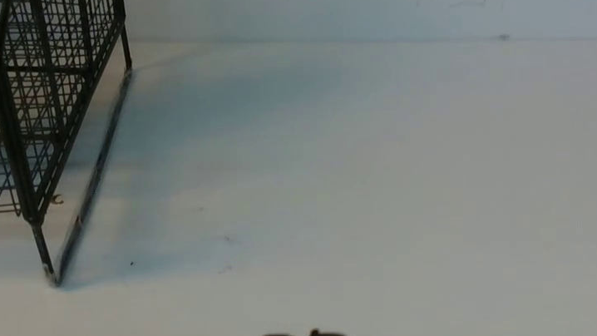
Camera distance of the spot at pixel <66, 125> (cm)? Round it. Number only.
40
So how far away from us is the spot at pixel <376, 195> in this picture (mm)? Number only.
421
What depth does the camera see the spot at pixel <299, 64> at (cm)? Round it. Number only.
56
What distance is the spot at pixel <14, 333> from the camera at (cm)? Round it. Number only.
33
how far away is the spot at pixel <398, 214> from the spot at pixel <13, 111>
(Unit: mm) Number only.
200
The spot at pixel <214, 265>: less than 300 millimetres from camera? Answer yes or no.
No.
